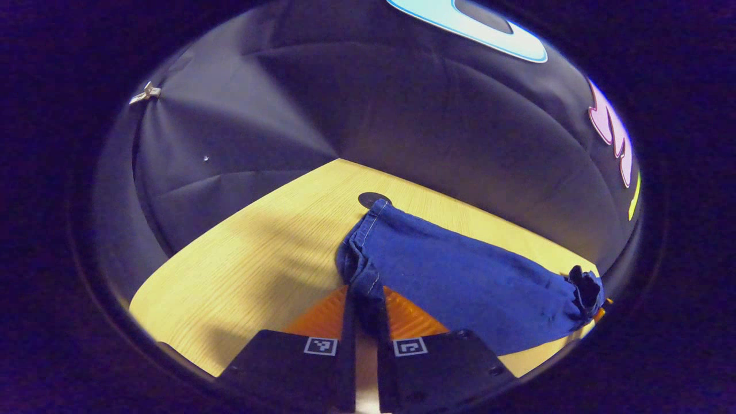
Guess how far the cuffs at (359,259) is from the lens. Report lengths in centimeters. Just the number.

17.0

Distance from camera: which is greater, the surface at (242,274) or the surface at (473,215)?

surface at (473,215)

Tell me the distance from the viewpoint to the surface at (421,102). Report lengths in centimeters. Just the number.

23.2

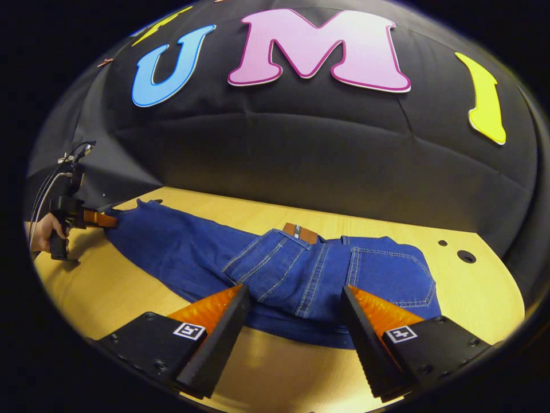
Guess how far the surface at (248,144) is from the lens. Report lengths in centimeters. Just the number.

40.3

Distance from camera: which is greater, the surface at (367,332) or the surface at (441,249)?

surface at (441,249)

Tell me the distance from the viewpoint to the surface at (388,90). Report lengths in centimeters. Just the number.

23.2

